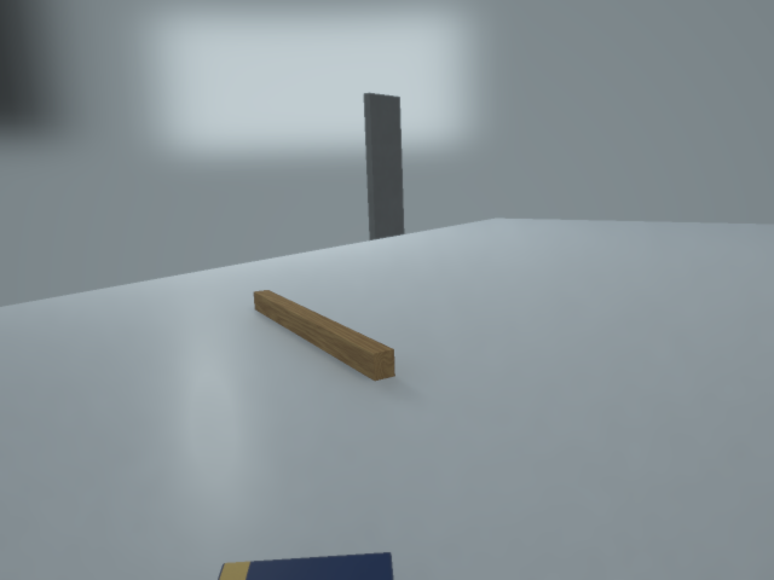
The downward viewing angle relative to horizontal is 12 degrees.
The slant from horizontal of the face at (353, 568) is 0 degrees.
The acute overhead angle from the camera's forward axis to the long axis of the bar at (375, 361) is 30 degrees.
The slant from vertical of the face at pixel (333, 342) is 0 degrees.
